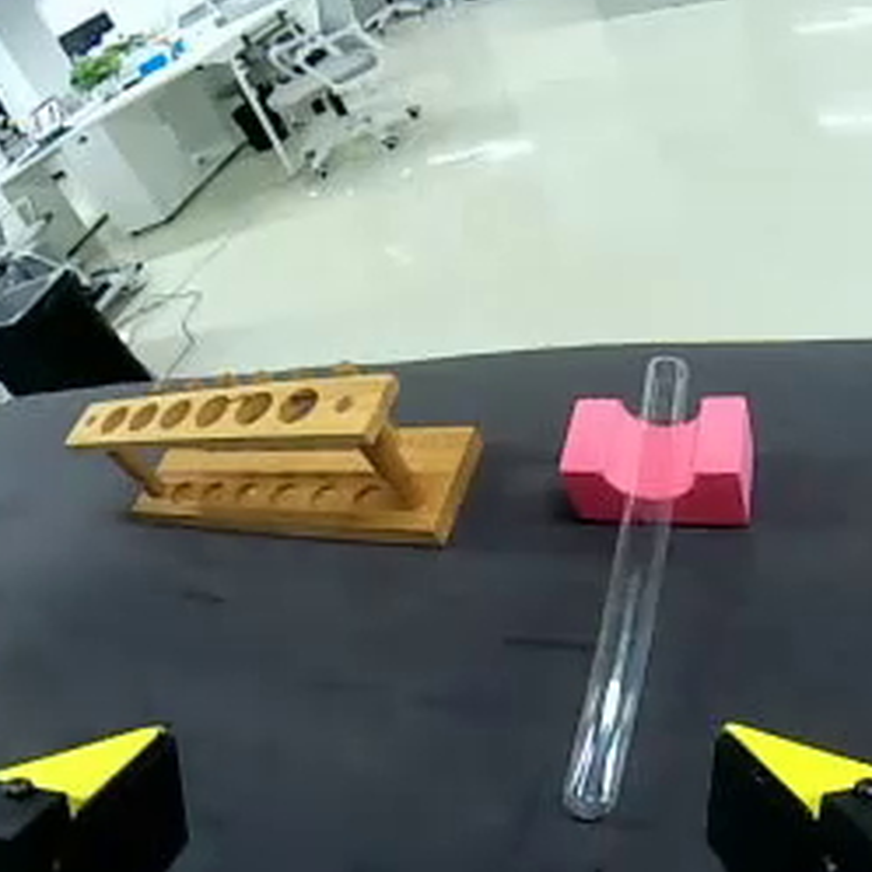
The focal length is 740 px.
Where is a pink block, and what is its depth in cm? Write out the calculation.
Pixel: (695, 467)
Edges: (562, 460), (751, 460)
Size in the image = 751 - 562 = 189 px
Actual size ~ 8.1 cm
Depth = focal length * actual size / size in the image = 740 * 8.1 / 189 = 31.7 cm
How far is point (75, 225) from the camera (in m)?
3.79
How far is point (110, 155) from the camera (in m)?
3.29
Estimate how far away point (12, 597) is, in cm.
48.8
